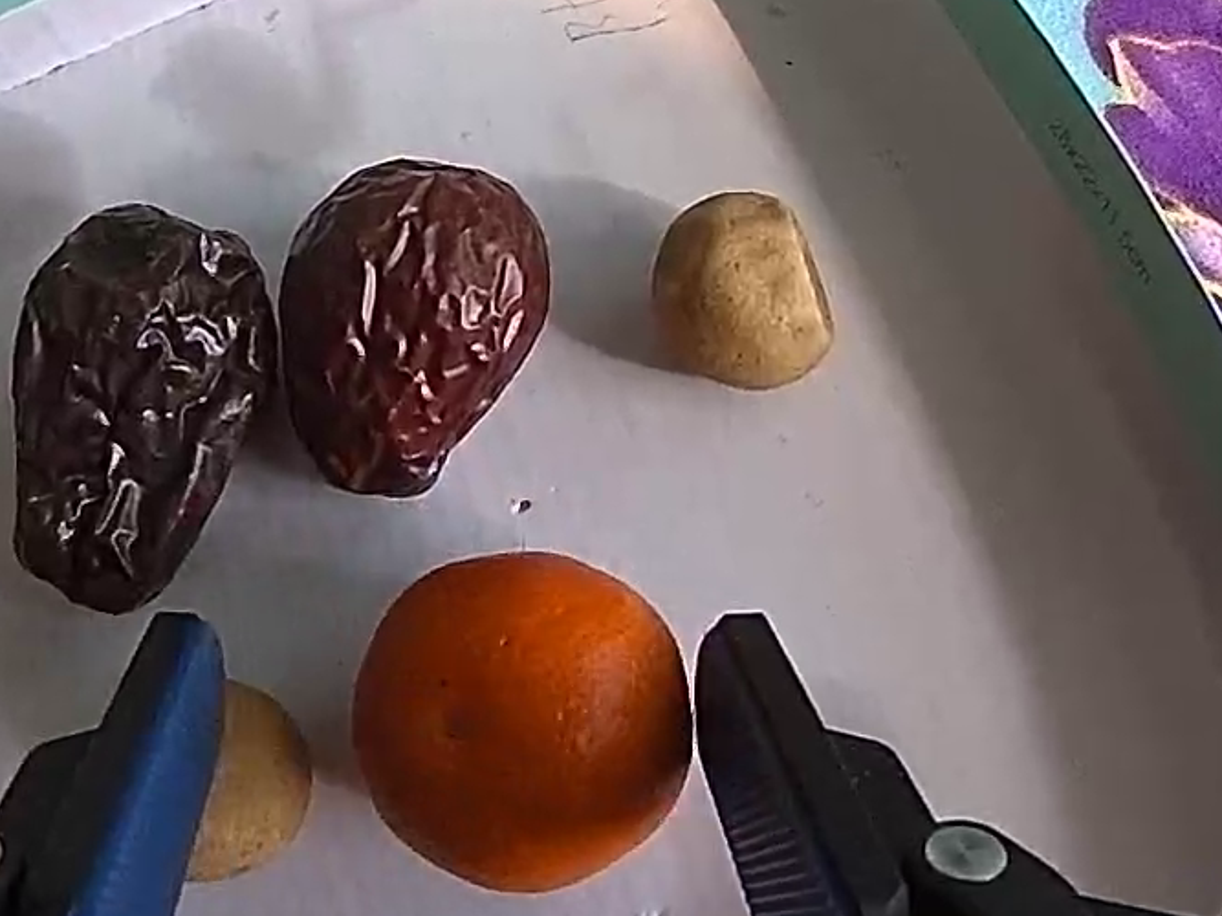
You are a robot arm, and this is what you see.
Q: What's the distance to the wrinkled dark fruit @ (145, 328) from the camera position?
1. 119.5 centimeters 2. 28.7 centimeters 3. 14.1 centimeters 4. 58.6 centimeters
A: 3.
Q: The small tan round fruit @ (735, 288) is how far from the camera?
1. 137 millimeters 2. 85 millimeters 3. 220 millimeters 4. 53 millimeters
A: 1.
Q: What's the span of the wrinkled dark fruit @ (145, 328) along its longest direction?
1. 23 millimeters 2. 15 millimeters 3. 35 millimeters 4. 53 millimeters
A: 4.
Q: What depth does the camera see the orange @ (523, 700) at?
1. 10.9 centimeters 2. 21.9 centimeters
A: 1.
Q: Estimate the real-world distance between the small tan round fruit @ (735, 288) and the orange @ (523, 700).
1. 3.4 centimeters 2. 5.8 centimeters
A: 2.
